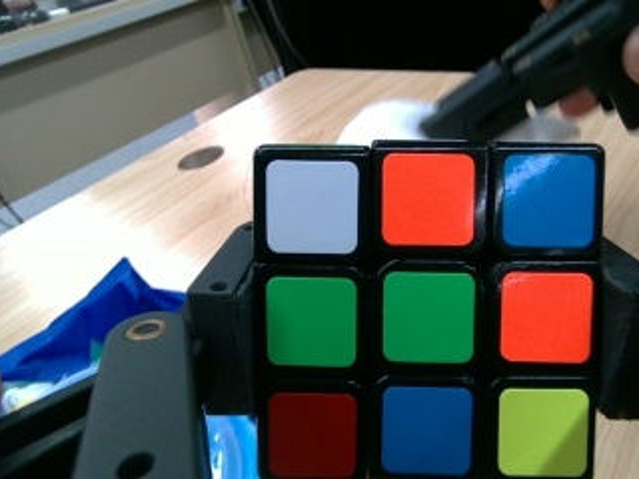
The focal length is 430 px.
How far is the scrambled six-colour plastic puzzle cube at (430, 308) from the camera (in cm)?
7.8
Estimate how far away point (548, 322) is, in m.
0.08
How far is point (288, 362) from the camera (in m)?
0.08
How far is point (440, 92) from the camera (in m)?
0.46
